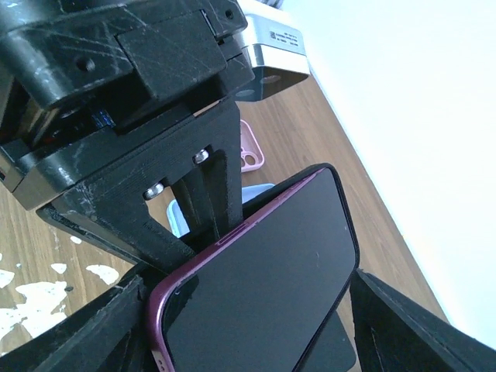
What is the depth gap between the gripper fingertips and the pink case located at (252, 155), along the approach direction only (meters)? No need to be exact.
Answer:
0.32 meters.
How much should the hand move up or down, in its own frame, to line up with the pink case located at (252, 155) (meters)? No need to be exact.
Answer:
0.07 meters down.
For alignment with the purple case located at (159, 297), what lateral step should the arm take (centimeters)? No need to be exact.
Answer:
3 centimeters to the left.
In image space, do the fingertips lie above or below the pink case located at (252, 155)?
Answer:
Below.
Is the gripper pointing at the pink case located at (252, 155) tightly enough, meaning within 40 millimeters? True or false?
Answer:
False.
